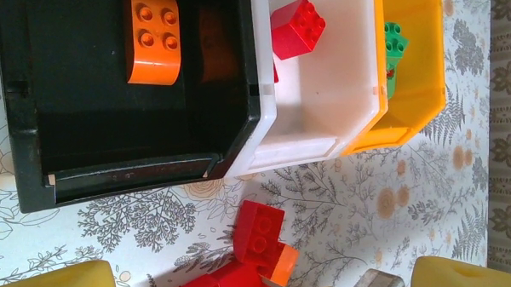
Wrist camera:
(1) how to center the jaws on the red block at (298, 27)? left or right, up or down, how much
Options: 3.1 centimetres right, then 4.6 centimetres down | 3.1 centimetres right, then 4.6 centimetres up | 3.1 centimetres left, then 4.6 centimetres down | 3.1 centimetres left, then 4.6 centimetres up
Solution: 3.1 centimetres right, then 4.6 centimetres up
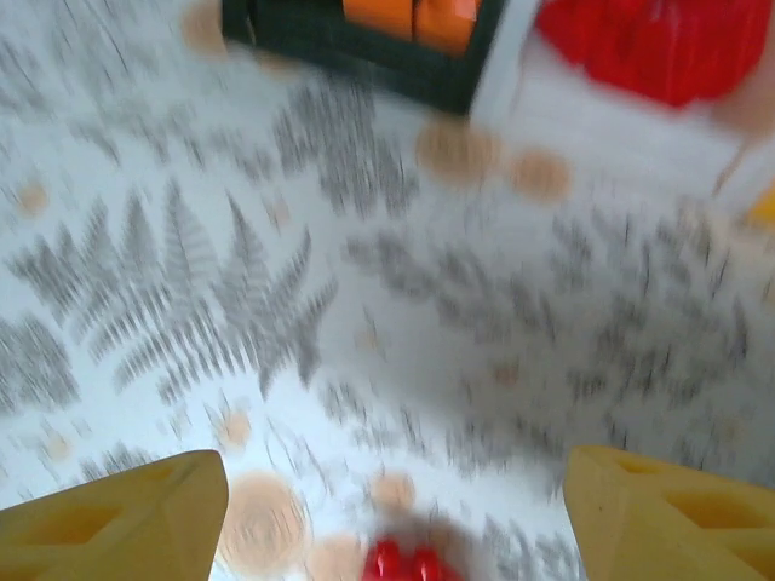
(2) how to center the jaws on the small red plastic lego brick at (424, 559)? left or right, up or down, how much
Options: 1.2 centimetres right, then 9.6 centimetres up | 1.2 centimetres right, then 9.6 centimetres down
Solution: 1.2 centimetres right, then 9.6 centimetres down
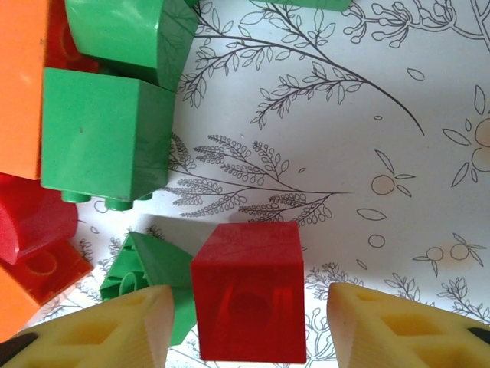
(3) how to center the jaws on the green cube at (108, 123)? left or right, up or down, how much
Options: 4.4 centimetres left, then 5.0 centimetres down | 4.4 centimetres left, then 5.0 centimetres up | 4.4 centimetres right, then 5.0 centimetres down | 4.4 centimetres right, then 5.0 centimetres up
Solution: 4.4 centimetres left, then 5.0 centimetres up
